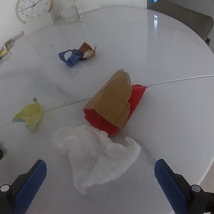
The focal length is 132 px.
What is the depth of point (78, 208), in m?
0.140
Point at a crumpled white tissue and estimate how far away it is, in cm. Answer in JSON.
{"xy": [98, 154], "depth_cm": 16.8}
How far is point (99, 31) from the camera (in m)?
0.364
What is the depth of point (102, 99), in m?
0.151
